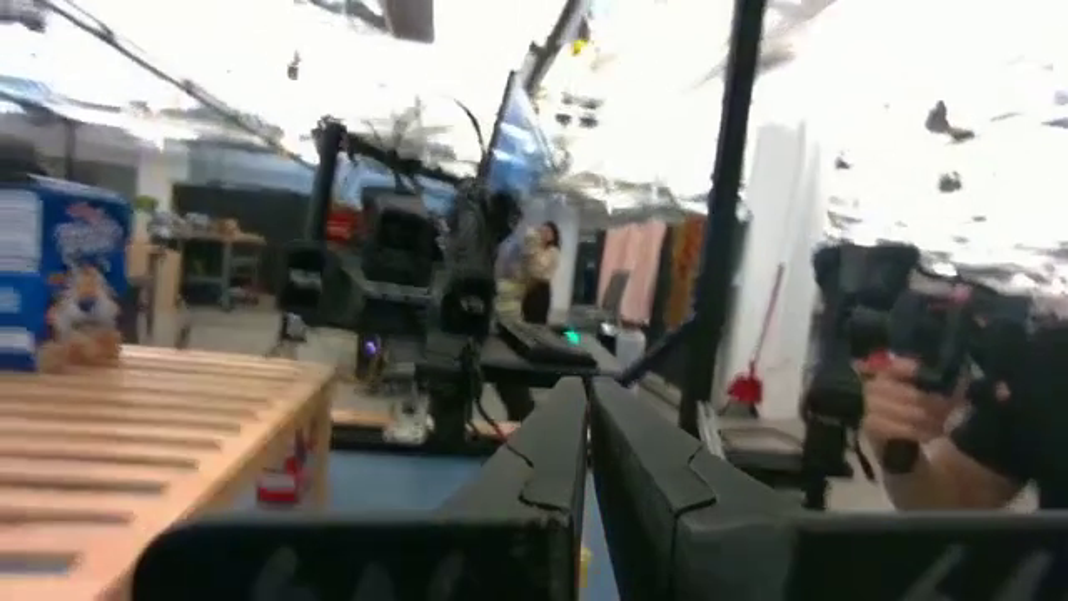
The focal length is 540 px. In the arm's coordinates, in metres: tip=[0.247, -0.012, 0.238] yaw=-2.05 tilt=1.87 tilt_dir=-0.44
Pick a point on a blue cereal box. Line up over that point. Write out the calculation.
Blue cereal box: pixel (64, 217)
Going straight down, the gripper lands: below the image
Error right in the image ~ -0.336 m
Error up in the image ~ 0.254 m
Image right, in the arm's axes = (cos(yaw), sin(yaw)) = (cos(-2.05), sin(-2.05)) = (-0.461, -0.887)
Image up, in the arm's axes = (-sin(yaw), cos(yaw)) = (0.887, -0.461)
Move = error right * image right + error up * image up = -0.336 * (-0.461, -0.887) + 0.254 * (0.887, -0.461) = (0.380, 0.181) m
New position = tip + move = (0.247, -0.012) + (0.380, 0.181) = (0.627, 0.169) m
Distance to move = sqrt(0.380**2 + 0.181**2) = 0.421 m
Lined up before the move (within 0.02 m)? 0.421 >= 0.02, so no
